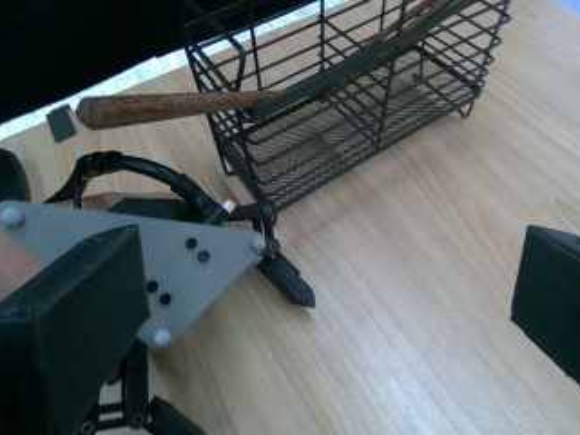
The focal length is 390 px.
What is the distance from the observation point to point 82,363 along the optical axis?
67mm

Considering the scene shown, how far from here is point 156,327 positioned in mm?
148

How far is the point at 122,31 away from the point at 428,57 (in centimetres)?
100.9

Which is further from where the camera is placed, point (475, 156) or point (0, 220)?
point (475, 156)

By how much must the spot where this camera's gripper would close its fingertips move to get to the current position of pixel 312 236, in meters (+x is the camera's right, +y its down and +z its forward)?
(0.007, 0.006, 0.179)

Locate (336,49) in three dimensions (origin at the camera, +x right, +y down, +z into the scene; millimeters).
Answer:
(44, -161, 376)

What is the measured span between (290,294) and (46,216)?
15.6 cm

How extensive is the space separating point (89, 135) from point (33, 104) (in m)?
0.905

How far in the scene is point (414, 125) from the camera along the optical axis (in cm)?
33.5

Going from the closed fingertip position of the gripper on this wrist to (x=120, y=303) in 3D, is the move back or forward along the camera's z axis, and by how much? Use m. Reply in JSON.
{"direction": "back", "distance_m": 0.034}

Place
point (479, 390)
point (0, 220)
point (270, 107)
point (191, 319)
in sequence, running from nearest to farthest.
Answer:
point (0, 220)
point (191, 319)
point (270, 107)
point (479, 390)

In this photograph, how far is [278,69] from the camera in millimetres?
401

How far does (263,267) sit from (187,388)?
0.087m

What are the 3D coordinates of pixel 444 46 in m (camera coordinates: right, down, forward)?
(0.153, -0.169, 0.385)

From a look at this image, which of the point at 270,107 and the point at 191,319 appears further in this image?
the point at 270,107

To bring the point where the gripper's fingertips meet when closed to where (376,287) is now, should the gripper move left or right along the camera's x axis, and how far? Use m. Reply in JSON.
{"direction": "right", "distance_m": 0.048}

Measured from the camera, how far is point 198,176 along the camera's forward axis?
0.332m

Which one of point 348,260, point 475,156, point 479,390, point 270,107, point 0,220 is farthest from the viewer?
point 475,156

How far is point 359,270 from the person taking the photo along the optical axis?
27.3 cm

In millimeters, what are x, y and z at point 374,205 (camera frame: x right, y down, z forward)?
(65, -9, 302)

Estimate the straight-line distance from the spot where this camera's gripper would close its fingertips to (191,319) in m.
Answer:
0.071

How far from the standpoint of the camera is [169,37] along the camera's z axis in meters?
1.159

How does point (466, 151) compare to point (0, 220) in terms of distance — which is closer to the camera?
point (0, 220)

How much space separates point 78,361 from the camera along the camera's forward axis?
0.066 metres

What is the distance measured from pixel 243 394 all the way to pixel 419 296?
0.419 feet

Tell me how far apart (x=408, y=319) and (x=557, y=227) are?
0.431 feet

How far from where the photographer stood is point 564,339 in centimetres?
7.8
